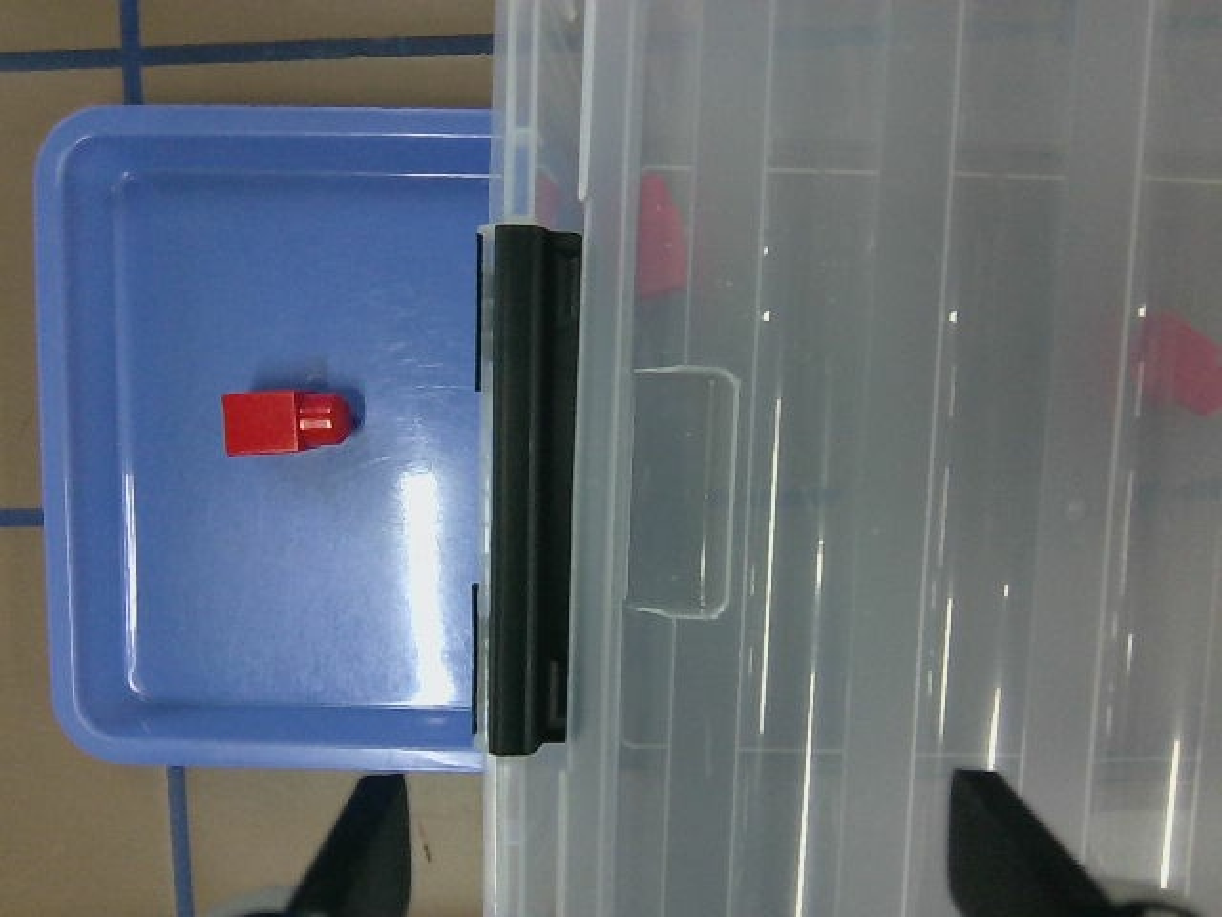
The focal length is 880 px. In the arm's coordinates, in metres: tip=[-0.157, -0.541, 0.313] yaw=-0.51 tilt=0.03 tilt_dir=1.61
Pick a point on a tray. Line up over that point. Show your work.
Tray: pixel (249, 593)
Where the gripper would land: (649, 524)
Error right in the image: about -0.217 m
Error up in the image: about -0.036 m
Image right, in the arm's axes = (cos(yaw), sin(yaw)) = (cos(-0.51), sin(-0.51)) = (0.873, -0.488)
Image up, in the arm's axes = (-sin(yaw), cos(yaw)) = (0.488, 0.873)
Move = error right * image right + error up * image up = -0.217 * (0.873, -0.488) + (-0.036) * (0.488, 0.873) = (-0.207, 0.074) m
New position = tip + move = (-0.157, -0.541) + (-0.207, 0.074) = (-0.364, -0.467) m
Distance to move = sqrt((-0.207)^2 + 0.074^2) = 0.220 m
Lined up to begin with (within 0.02 m)? 0.220 >= 0.02, so no
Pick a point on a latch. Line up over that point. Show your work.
Latch: pixel (527, 486)
Where the gripper would land: (649, 524)
Error right in the image: about -0.045 m
Error up in the image: about 0.039 m
Image right, in the arm's axes = (cos(yaw), sin(yaw)) = (cos(-0.51), sin(-0.51)) = (0.873, -0.488)
Image up, in the arm's axes = (-sin(yaw), cos(yaw)) = (0.488, 0.873)
Move = error right * image right + error up * image up = -0.045 * (0.873, -0.488) + 0.039 * (0.488, 0.873) = (-0.020, 0.056) m
New position = tip + move = (-0.157, -0.541) + (-0.020, 0.056) = (-0.177, -0.485) m
Distance to move = sqrt((-0.020)^2 + 0.056^2) = 0.059 m
Lined up to begin with (within 0.02 m)? 0.059 >= 0.02, so no
